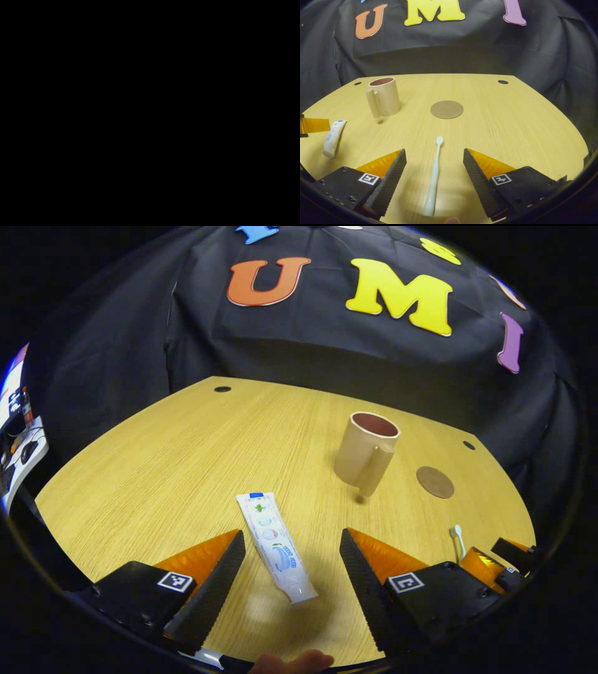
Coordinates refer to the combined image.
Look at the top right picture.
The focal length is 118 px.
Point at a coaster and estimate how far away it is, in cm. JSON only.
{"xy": [447, 108], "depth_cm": 32.7}
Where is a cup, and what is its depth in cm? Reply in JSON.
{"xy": [384, 97], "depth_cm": 27.6}
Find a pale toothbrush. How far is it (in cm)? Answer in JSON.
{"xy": [433, 178], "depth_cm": 13.3}
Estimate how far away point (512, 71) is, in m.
0.56
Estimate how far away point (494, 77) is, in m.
0.56
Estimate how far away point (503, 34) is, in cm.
44.8
